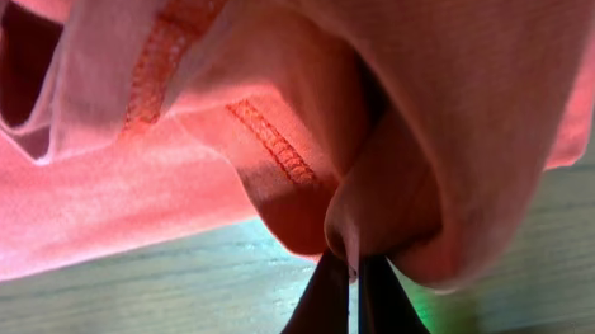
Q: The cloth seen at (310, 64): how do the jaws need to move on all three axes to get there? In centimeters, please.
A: 0.9 cm to the left / 4.6 cm up / 1.6 cm forward
